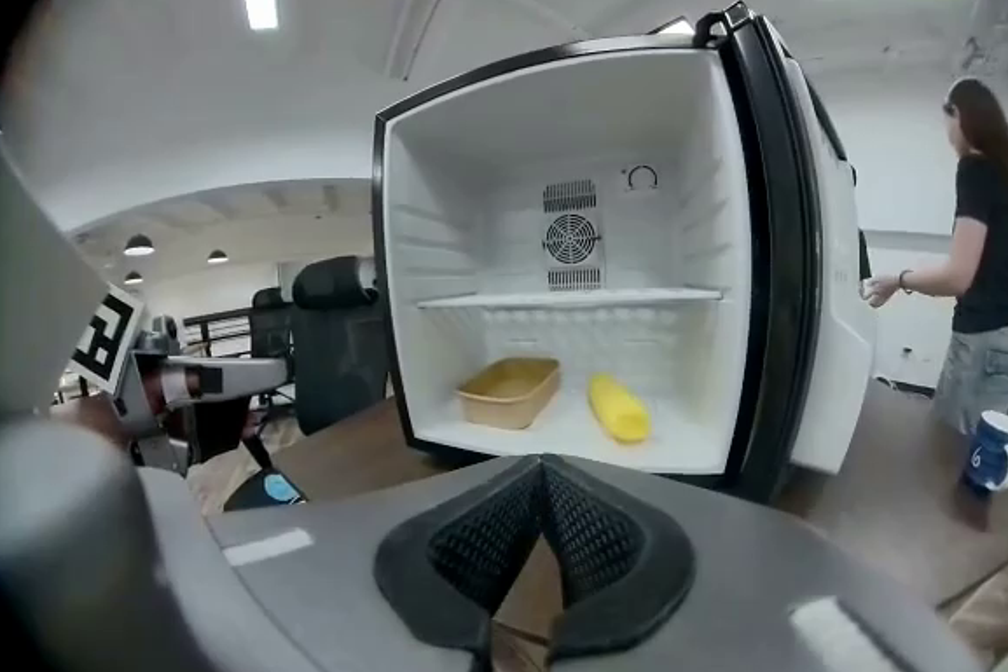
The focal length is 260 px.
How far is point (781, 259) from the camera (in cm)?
16.1
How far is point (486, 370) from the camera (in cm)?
43.4
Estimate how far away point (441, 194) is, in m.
0.37
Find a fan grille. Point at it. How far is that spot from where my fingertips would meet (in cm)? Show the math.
Where the fingertips would meet: at (527, 441), depth ≈ 10.7 cm
Fan grille: at (572, 236), depth ≈ 43.3 cm
Ahead = object depth - fingertip depth = 43.3 - 10.7 = 32.6 cm
Right of the fingertips ≈ 5.5 cm
Down from the fingertips ≈ -18.9 cm
Distance = √(ahead² + right² + down²) = √(32.6² + 5.5² + (-18.9)²) = 38.1 cm
